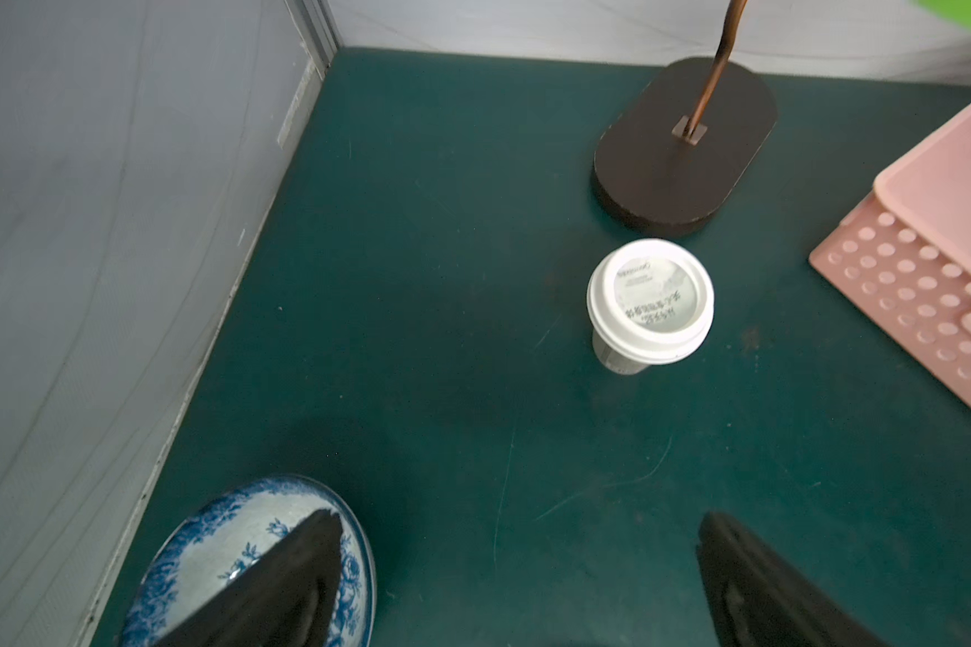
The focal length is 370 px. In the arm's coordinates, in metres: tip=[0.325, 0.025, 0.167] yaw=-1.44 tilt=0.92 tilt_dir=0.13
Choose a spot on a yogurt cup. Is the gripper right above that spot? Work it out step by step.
Yogurt cup: pixel (651, 297)
Spot straight below the gripper: (522, 524)
Gap right in the image ≈ 0.076 m
Gap up in the image ≈ 0.111 m
Image right, in the arm's axes = (cos(yaw), sin(yaw)) = (cos(-1.44), sin(-1.44)) = (0.130, -0.991)
Image up, in the arm's axes = (-sin(yaw), cos(yaw)) = (0.991, 0.130)
Move = gap right · image right + gap up · image up = 0.076 · (0.130, -0.991) + 0.111 · (0.991, 0.130) = (0.120, -0.061) m
New position = tip + move = (0.325, 0.025) + (0.120, -0.061) = (0.445, -0.036) m
Distance to move = √(0.120² + (-0.061)²) = 0.135 m
Lined up (within 0.02 m)? 0.135 ≥ 0.02, so no
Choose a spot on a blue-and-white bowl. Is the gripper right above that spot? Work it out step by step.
Blue-and-white bowl: pixel (218, 543)
Spot straight below the gripper: (522, 524)
Gap right in the image ≈ -0.168 m
Gap up in the image ≈ -0.008 m
Image right, in the arm's axes = (cos(yaw), sin(yaw)) = (cos(-1.44), sin(-1.44)) = (0.130, -0.991)
Image up, in the arm's axes = (-sin(yaw), cos(yaw)) = (0.991, 0.130)
Move = gap right · image right + gap up · image up = -0.168 · (0.130, -0.991) + (-0.008) · (0.991, 0.130) = (-0.030, 0.165) m
New position = tip + move = (0.325, 0.025) + (-0.030, 0.165) = (0.295, 0.190) m
Distance to move = √((-0.030)² + 0.165²) = 0.168 m
Lined up (within 0.02 m)? 0.168 ≥ 0.02, so no
